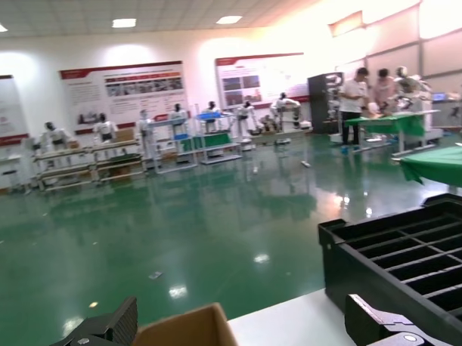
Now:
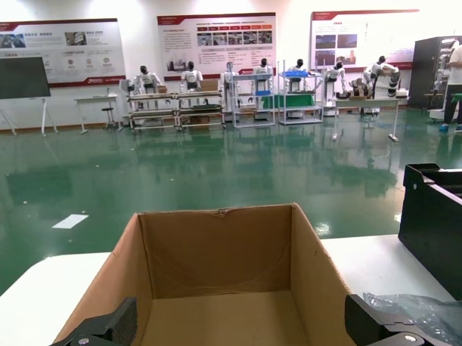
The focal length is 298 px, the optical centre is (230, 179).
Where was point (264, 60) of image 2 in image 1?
[177, 105]
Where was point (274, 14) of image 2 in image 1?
[181, 62]
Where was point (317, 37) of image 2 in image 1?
[224, 80]
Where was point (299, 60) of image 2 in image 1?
[211, 102]
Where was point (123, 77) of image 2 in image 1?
[26, 135]
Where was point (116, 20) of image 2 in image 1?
[12, 76]
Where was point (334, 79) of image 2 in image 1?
[246, 116]
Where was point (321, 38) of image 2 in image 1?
[227, 80]
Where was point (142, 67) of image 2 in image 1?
[48, 123]
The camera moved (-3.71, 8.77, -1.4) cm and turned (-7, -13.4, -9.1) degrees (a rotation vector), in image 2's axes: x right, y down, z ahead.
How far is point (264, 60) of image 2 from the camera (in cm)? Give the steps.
Match in image 1: (177, 105)
Lens distortion: small
With the camera's turn undone = (177, 105) rotated by (7, 13.4, 9.1) degrees = (262, 64)
Shift in y = 64 - 60 = 4 px, too small to triangulate
Depth by eye: about 640.4 cm
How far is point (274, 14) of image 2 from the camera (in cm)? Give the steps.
Match in image 1: (181, 62)
Lens distortion: small
With the camera's turn undone = (181, 62) rotated by (7, 13.4, 9.1) degrees = (273, 17)
Shift in y = 17 - 14 = 3 px, too small to triangulate
Depth by eye: about 647.9 cm
